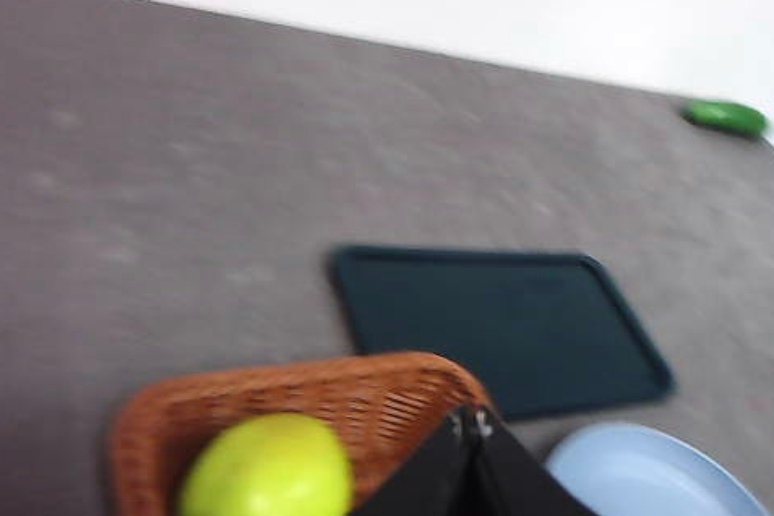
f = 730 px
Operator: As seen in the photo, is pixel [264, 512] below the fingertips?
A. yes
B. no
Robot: A
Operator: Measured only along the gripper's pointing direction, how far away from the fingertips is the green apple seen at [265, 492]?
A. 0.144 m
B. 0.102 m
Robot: A
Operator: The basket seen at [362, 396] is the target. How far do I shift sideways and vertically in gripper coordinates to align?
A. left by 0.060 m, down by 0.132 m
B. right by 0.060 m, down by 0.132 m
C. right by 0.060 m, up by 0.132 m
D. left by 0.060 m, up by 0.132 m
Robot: A
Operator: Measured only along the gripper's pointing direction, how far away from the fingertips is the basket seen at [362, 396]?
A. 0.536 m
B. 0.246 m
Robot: B
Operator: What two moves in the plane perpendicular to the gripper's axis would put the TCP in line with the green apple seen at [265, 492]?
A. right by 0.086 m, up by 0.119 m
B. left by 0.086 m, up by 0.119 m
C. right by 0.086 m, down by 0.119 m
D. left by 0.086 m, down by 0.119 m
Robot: D
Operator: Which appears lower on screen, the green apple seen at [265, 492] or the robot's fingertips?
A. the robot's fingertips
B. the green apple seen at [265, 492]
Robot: B
